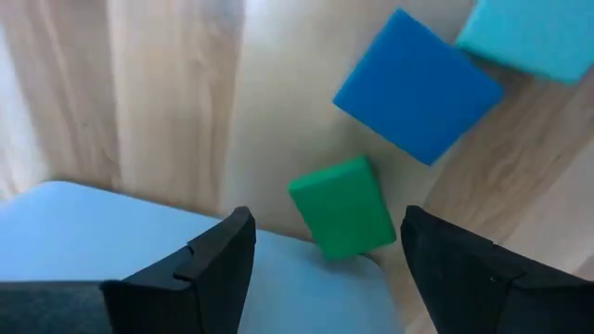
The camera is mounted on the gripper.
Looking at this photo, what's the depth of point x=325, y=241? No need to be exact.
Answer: 122 millimeters
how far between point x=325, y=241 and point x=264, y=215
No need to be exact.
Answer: 34 millimeters
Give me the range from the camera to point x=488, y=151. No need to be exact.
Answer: 119 millimeters
